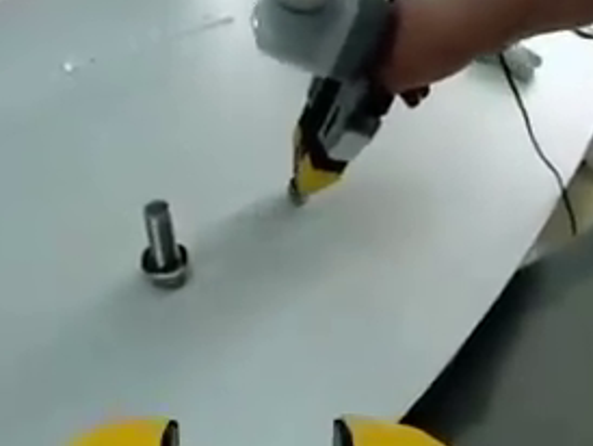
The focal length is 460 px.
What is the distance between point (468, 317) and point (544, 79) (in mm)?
570

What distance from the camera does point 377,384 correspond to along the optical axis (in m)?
0.29

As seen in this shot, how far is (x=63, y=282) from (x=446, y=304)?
0.30 meters

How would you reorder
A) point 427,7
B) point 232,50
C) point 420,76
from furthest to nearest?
point 232,50 → point 420,76 → point 427,7

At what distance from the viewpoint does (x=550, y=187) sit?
46.5 cm

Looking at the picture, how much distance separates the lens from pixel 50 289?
1.017 feet

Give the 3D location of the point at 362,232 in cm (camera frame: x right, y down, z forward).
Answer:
(5.6, 0.8, 38.6)

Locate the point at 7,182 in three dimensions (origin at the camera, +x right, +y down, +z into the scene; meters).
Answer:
(-0.284, -0.039, 0.386)

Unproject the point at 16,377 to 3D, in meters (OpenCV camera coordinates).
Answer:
(-0.187, 0.107, 0.255)

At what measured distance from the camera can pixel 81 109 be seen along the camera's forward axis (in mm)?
485

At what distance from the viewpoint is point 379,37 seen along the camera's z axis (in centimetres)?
26.2

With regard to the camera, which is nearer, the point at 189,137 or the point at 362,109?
the point at 362,109

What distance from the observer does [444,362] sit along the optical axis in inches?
11.99

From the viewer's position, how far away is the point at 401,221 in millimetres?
399

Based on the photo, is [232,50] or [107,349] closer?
[107,349]

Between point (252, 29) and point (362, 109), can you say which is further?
point (252, 29)

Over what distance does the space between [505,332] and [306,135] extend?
0.749 feet

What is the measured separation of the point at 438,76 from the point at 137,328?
0.26m

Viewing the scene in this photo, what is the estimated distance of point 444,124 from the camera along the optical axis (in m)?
0.53

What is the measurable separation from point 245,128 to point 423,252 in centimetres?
22.8

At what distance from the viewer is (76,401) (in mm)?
253

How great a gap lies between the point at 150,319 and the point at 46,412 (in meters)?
0.10

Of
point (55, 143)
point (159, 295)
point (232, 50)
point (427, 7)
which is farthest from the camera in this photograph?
point (232, 50)
